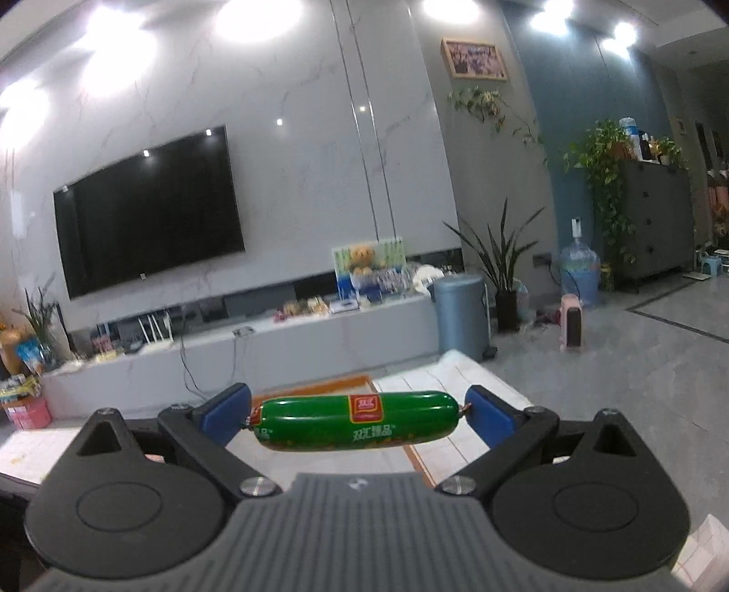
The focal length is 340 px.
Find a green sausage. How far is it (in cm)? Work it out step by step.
Location: (335, 422)
Edges: (352, 394), (354, 449)
Apparent size = sqrt((354 - 352)^2 + (449 - 394)^2) = 55 px
Real size: about 1.9 cm
Depth = focal length * real size / apparent size = 340 * 1.9 / 55 = 11.7 cm
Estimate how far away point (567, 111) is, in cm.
177.6
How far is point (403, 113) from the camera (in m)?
1.67
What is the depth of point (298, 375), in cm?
158.2
